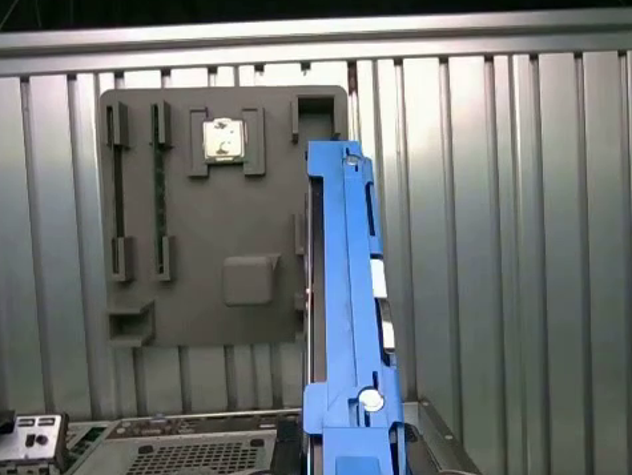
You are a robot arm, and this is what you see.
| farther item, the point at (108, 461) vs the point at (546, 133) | the point at (546, 133) |
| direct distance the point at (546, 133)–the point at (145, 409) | 17 in |
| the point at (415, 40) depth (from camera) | 18 in |
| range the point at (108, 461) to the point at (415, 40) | 16 in |
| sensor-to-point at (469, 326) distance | 18 in |
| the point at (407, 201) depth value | 18 in |
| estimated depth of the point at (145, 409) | 18 in |
